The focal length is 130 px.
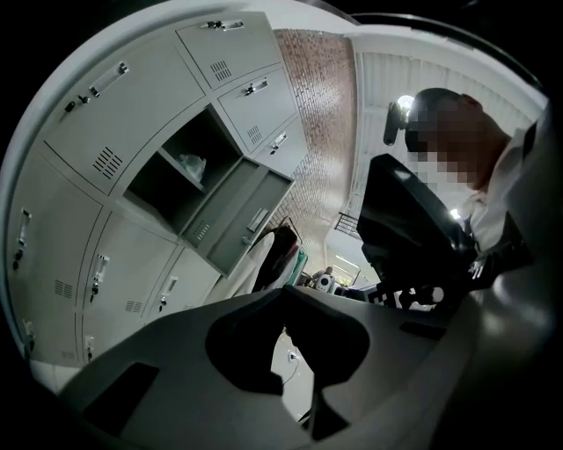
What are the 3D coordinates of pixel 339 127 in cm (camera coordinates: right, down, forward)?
(111.5, -190.3, 214.6)

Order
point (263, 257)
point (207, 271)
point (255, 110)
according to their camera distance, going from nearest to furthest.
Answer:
point (255, 110) → point (207, 271) → point (263, 257)

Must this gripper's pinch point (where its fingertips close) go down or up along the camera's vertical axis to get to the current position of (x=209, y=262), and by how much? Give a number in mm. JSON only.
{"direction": "down", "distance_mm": 80}

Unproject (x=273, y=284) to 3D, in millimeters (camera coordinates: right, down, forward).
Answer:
(-90, 602, 1245)

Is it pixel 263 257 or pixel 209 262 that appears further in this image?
pixel 263 257

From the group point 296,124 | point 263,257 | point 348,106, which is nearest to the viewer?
point 296,124

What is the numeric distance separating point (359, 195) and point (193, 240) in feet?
20.341

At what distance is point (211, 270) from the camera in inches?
24.98

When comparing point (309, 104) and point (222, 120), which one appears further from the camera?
point (309, 104)

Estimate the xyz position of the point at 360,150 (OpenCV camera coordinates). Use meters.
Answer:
(2.597, -2.441, 3.723)

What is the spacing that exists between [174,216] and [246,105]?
1.915 ft

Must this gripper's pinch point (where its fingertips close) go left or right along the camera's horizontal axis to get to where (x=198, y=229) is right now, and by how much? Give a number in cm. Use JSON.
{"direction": "left", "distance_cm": 33.0}

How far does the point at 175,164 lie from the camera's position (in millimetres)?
374

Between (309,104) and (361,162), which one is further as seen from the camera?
(361,162)

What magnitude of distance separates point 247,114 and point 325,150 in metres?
2.044

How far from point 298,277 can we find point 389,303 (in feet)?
6.698

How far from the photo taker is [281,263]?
1.308m

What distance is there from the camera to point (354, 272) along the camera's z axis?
4.743m

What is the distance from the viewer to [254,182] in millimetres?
495

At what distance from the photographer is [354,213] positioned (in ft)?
18.054

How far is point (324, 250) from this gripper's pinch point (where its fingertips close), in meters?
5.592

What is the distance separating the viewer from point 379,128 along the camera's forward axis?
277.1cm

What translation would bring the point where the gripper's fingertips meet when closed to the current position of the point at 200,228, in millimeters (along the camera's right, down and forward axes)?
(-322, -34, 351)

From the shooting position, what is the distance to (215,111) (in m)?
0.353

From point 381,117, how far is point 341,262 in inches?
201.28

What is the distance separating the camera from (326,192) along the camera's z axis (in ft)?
9.884

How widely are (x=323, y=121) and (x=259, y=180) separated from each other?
1.914m
